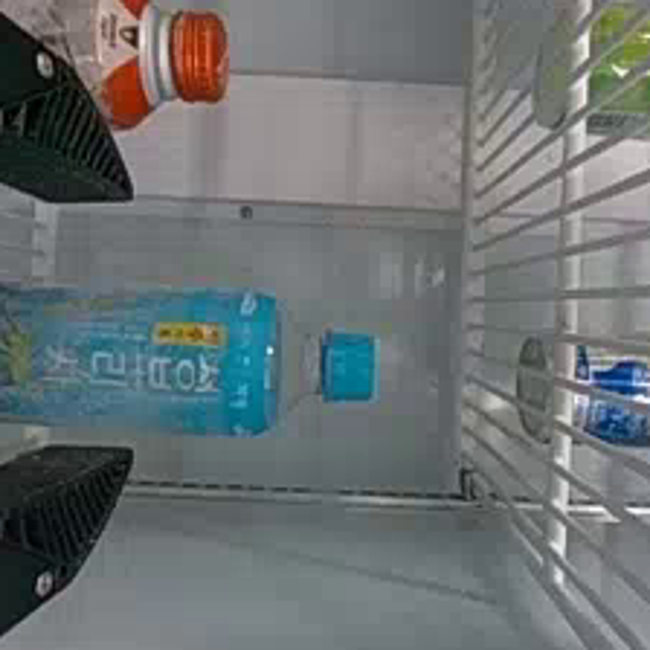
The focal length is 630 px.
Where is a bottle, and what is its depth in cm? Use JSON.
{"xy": [169, 361], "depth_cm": 25.0}
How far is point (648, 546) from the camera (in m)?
0.34
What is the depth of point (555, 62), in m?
0.27
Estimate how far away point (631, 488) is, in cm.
43.5
